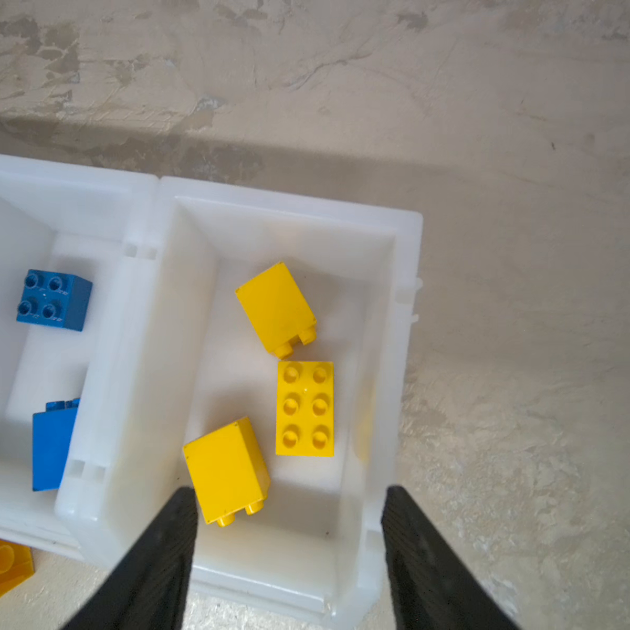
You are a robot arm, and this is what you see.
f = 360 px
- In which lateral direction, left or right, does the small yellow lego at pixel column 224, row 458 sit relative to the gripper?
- Left
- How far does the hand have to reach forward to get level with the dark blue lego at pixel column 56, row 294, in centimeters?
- 14.0 centimeters
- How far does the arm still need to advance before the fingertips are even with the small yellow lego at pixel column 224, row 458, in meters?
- 0.070 meters
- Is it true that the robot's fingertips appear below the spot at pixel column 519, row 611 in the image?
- No
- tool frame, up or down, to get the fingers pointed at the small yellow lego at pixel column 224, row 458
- Down
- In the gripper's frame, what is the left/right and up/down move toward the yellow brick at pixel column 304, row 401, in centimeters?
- 1.0 centimeters to the right and 4.3 centimeters down
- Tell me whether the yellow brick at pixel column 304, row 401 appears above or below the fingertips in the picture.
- Above
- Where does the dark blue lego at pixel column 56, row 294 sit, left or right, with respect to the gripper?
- Left
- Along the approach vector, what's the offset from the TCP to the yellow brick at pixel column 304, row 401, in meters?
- 0.093 meters
